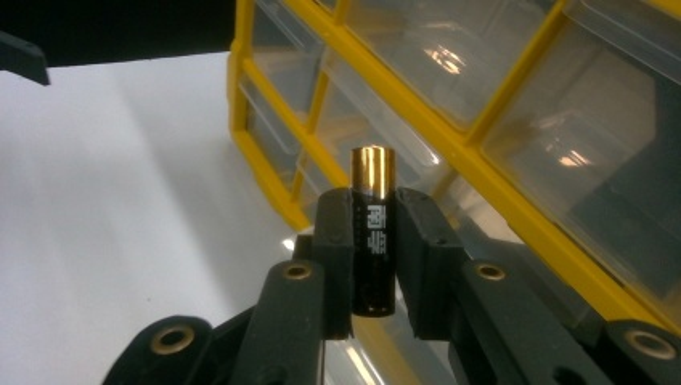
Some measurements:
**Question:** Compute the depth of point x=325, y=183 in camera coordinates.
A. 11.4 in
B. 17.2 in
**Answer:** A

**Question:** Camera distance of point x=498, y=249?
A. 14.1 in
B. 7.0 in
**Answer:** B

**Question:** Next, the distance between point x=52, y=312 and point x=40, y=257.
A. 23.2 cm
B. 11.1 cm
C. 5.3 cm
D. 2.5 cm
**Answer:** C

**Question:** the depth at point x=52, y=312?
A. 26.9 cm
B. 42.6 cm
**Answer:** A

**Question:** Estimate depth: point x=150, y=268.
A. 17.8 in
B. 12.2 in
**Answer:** B

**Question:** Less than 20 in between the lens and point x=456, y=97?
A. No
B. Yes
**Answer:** B

